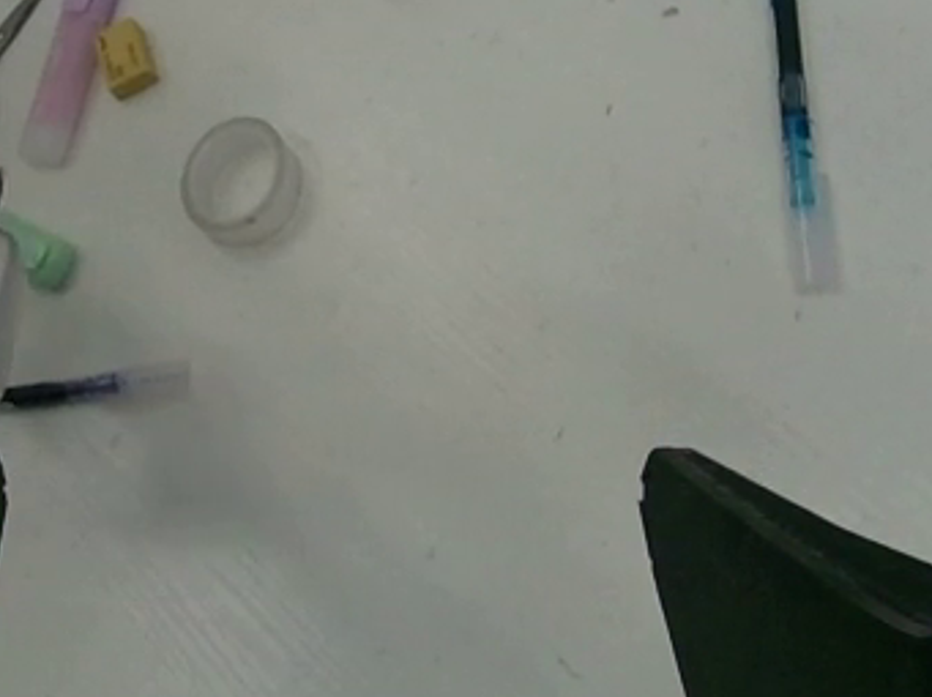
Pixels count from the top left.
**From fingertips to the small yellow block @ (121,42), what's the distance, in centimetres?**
39.1

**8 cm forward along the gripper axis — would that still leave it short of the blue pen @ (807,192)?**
Yep.

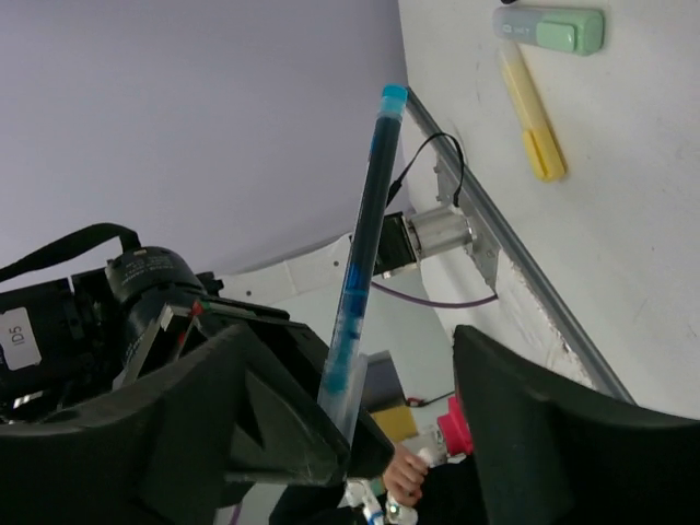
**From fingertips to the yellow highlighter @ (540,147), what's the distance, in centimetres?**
26.2

